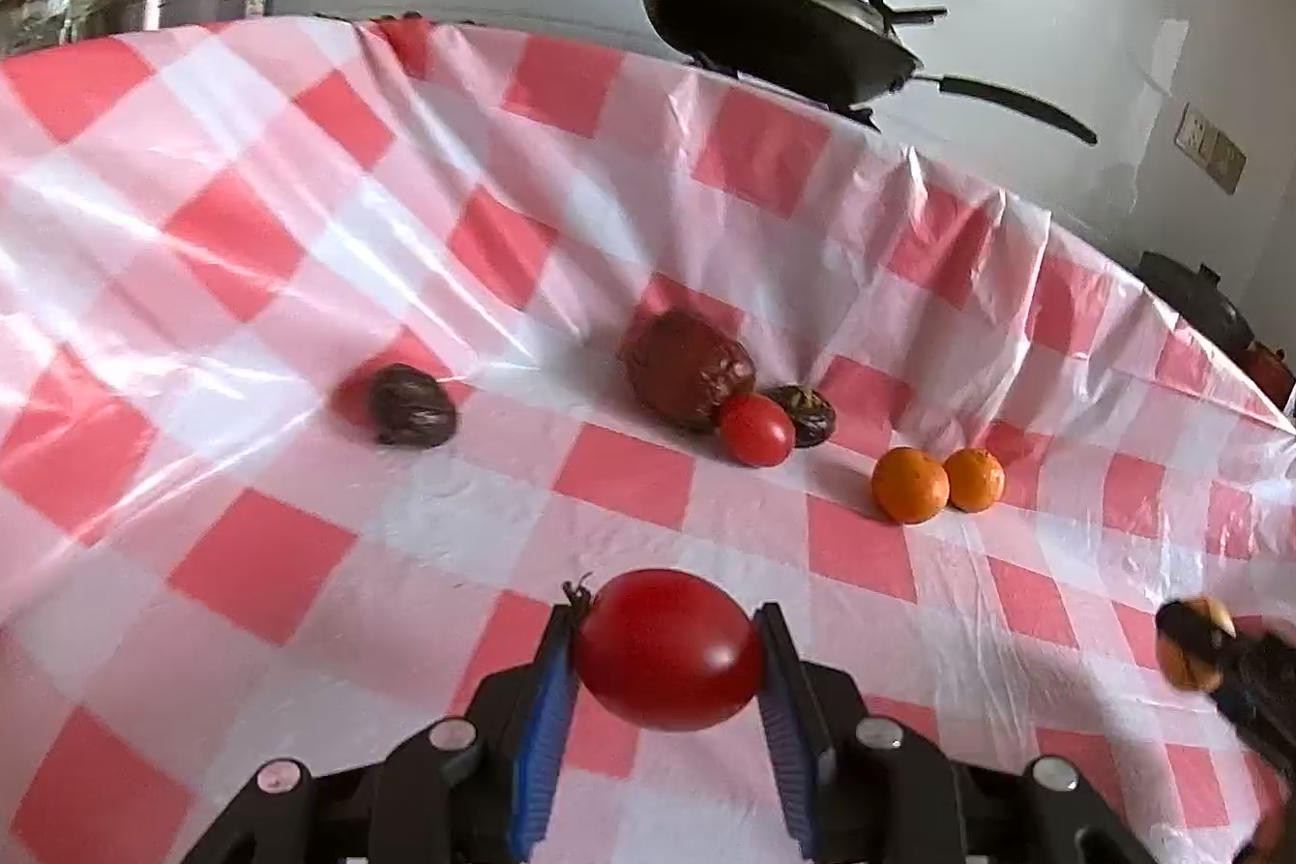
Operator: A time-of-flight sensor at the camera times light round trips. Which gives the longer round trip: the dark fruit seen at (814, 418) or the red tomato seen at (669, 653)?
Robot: the dark fruit
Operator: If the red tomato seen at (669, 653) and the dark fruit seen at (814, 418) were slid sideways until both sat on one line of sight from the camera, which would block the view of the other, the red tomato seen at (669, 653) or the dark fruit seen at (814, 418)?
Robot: the red tomato
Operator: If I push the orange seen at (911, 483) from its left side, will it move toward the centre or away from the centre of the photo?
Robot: away from the centre
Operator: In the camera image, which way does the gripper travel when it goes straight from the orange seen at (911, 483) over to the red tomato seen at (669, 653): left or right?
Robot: left
